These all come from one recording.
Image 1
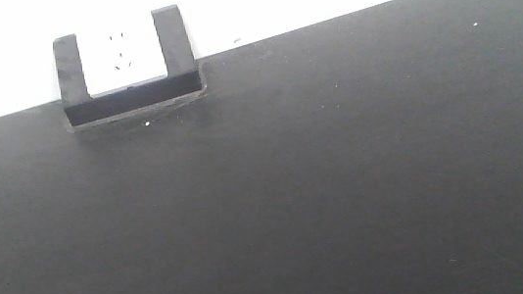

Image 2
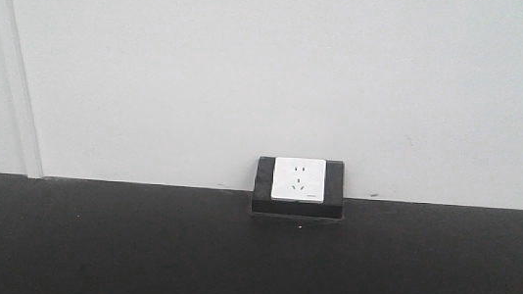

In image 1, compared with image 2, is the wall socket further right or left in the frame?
left

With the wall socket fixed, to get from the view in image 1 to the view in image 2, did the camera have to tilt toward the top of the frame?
yes

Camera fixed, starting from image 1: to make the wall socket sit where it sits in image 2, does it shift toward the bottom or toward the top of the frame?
toward the bottom

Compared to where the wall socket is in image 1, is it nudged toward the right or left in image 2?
right

